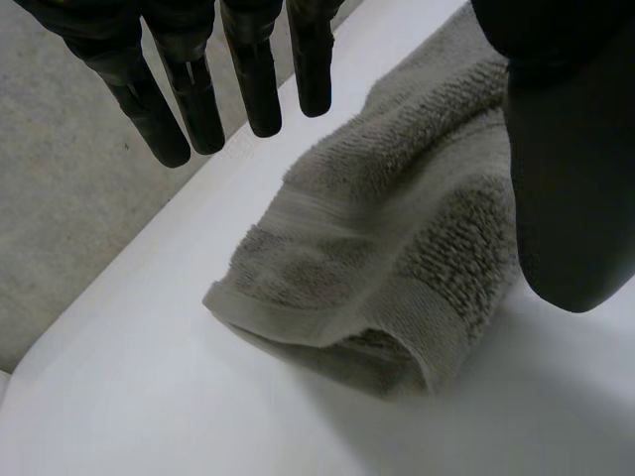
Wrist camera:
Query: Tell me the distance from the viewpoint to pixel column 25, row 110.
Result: 19.9 in
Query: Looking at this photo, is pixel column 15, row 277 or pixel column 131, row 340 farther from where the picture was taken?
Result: pixel column 15, row 277
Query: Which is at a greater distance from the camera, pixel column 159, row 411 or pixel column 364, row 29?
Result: pixel column 364, row 29
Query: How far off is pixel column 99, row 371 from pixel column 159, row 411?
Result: 5.1 in
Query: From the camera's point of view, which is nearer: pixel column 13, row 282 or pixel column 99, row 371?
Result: pixel column 99, row 371
